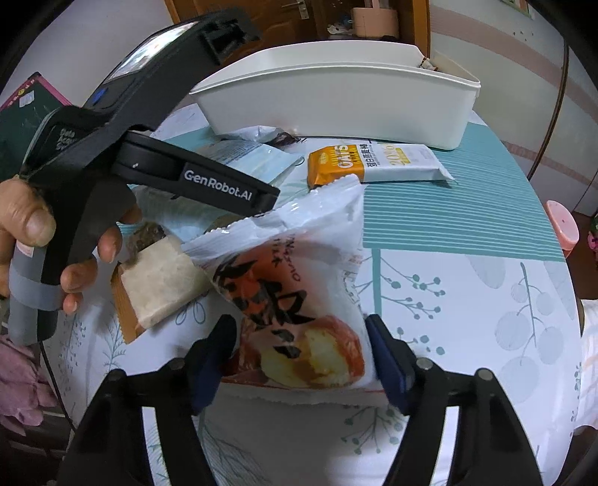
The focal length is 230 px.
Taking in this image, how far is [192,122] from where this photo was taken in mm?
346

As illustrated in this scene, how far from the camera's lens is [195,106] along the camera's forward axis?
412mm

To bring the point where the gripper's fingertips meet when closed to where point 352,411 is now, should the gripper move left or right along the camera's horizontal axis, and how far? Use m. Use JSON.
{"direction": "right", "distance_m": 0.027}

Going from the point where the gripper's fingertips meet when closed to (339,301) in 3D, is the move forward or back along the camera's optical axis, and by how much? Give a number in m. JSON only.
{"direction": "back", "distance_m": 0.045}

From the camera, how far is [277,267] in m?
0.078

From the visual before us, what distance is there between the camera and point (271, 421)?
10.2 centimetres

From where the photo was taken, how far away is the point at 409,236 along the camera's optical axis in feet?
0.475

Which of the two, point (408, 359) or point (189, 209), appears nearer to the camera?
point (408, 359)

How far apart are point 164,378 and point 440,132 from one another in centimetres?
26.9

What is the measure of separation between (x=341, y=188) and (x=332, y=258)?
0.091ft

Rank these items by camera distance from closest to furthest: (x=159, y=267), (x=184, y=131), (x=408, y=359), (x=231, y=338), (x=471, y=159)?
(x=408, y=359) < (x=231, y=338) < (x=159, y=267) < (x=471, y=159) < (x=184, y=131)

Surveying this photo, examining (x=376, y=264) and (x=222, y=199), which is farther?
(x=376, y=264)

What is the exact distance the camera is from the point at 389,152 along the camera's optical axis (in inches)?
6.56

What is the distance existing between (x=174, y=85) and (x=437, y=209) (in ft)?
0.607

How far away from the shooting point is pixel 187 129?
1.078 ft

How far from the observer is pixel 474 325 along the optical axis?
105mm

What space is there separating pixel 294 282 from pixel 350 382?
4.4 centimetres

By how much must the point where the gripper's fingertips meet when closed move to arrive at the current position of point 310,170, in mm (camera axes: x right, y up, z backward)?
(8, 110, -56)

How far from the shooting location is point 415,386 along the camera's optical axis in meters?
0.065

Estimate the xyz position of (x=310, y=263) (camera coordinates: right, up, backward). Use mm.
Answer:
(4, -2, -83)

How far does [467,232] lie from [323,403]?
0.153 metres

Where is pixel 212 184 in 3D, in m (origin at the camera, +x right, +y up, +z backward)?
(-0.040, 0.034, -0.097)

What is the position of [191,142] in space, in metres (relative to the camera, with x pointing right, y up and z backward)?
(-0.165, 0.174, -0.289)

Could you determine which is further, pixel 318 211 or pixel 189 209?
pixel 189 209

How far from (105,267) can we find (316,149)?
0.268 m

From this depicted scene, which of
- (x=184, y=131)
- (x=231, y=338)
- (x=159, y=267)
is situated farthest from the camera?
(x=184, y=131)

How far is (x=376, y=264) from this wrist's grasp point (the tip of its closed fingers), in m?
0.059
